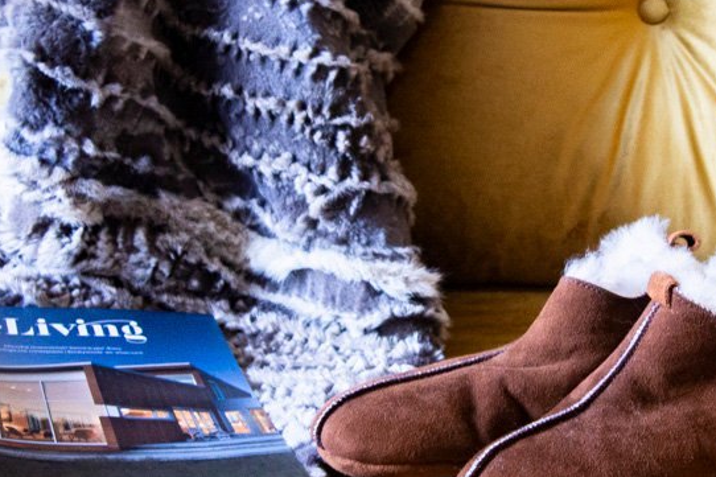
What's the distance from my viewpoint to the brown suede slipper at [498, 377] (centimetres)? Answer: 85.5
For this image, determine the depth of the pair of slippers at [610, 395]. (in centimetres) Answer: 81.5
